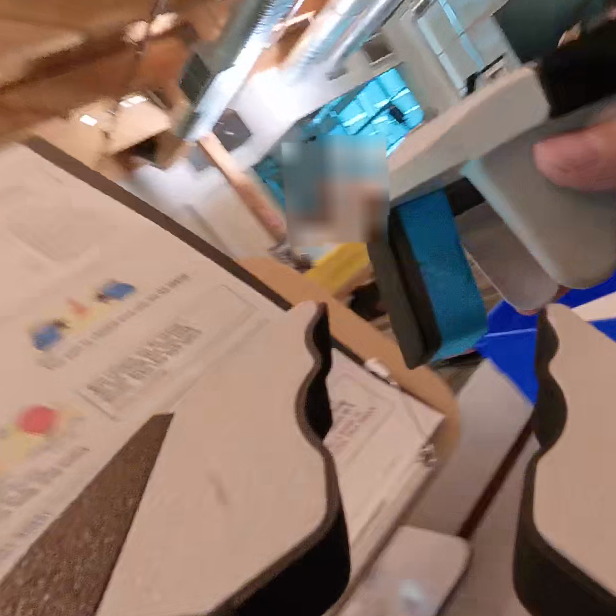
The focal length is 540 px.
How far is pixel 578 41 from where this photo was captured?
129 millimetres

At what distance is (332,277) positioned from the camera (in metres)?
1.997

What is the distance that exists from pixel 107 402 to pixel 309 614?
13.08 inches

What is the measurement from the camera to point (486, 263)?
0.203 metres

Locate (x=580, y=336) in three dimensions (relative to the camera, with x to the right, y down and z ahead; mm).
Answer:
(56, 6, 100)

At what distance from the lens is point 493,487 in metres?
0.450

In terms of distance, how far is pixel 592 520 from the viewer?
6.3 cm

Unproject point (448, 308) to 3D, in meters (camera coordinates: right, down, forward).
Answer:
(0.041, 0.000, 0.149)

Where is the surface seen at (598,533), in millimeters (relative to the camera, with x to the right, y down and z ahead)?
(38, 30, 61)

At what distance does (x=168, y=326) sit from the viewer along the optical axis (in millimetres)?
421

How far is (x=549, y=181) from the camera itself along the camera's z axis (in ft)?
0.451

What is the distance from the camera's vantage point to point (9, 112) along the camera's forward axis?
18.260 feet

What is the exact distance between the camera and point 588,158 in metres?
0.129
